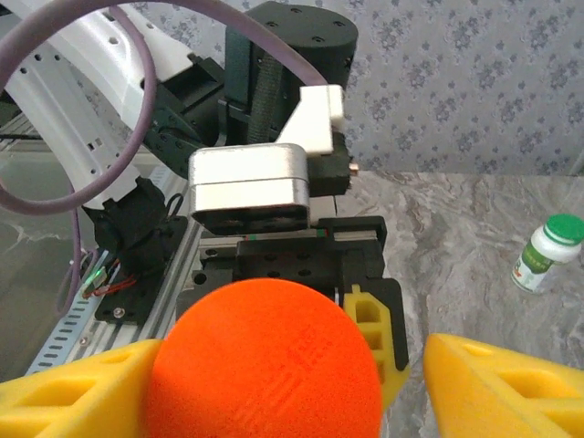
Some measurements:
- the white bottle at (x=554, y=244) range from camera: 41.4 cm.
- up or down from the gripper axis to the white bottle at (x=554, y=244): Down.
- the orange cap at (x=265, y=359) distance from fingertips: 1.9 cm.
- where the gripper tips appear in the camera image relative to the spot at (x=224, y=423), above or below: Above.
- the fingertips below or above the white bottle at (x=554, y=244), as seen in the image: Below.
